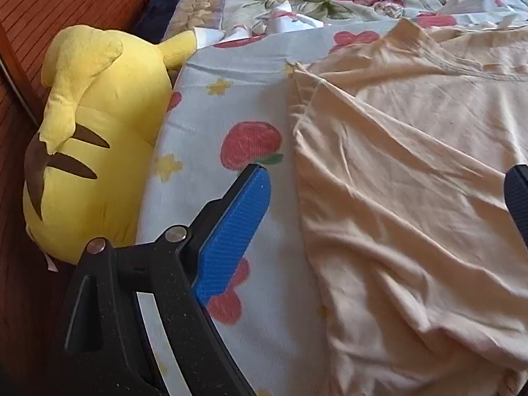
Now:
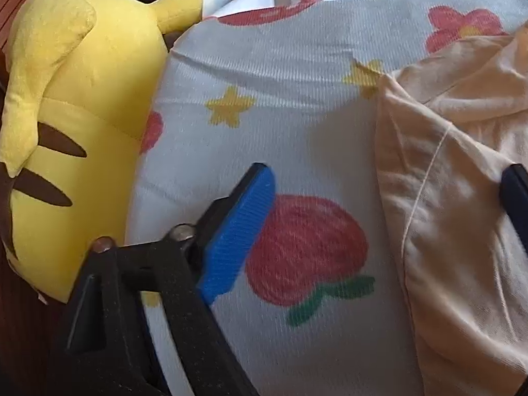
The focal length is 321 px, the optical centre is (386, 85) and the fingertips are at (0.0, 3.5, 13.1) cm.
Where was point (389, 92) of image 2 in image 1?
[299, 71]
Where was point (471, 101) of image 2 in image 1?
[339, 73]
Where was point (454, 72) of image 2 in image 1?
[337, 61]
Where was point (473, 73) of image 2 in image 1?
[345, 60]
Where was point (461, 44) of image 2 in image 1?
[345, 48]
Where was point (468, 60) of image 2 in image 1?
[346, 55]
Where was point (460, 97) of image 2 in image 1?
[334, 71]
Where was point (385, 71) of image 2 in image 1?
[300, 64]
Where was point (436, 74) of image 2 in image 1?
[327, 63]
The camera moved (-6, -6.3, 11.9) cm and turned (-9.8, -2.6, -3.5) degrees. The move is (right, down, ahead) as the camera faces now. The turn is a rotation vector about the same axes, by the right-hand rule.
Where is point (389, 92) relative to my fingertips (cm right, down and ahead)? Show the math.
Same point in image 1: (299, 71)
Lens distortion: small
Corrected for the turn = (299, 71) rotated by (9.8, 2.6, 3.5) degrees = (315, 11)
Parallax in y = 11 − 92 = -81 px
Pixels from centre = 11 − 85 = -74 px
Depth = (focal length × move down − pixels from centre × move ahead) ÷ parallax = (321 × (-6.3) − (-74) × 11.9) ÷ (-81) = (-2022.3 − (-880.6)) ÷ (-81) = -1141.7 ÷ (-81) = 14.1 cm
Right of the camera = (x − centre x) × depth ÷ focal length = (389 − 386) × 14.1 ÷ 321 = 0.1 cm
Down from the camera = (y − centre y) × depth ÷ focal length = (92 − 85) × 14.1 ÷ 321 = 0.3 cm
From the fingertips = (right, down, depth) − fingertips = (0.1, 0.3, 14.1) − (0.0, 3.5, 13.1) = (0.1, -3.2, 1.0) cm
Would the fingertips close on that exact spot? no
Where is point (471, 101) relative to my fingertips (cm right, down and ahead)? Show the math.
Same point in image 1: (339, 73)
Lens distortion: small
Corrected for the turn = (339, 73) rotated by (9.8, 2.6, 3.5) degrees = (355, 15)
Parallax in x = 355 − 471 = -116 px
Pixels from centre = 355 − 386 = -31 px
Depth = (focal length × move right − pixels from centre × move ahead) ÷ parallax = (321 × (-6) − (-31) × 11.9) ÷ (-116) = (-1926 − (-368.9)) ÷ (-116) = -1557.1 ÷ (-116) = 13.4 cm
Right of the camera = (x − centre x) × depth ÷ focal length = (471 − 386) × 13.4 ÷ 321 = 3.5 cm
Down from the camera = (y − centre y) × depth ÷ focal length = (101 − 85) × 13.4 ÷ 321 = 0.7 cm
From the fingertips = (right, down, depth) − fingertips = (3.5, 0.7, 13.4) − (0.0, 3.5, 13.1) = (3.5, -2.8, 0.3) cm
Would the fingertips close on that exact spot? no
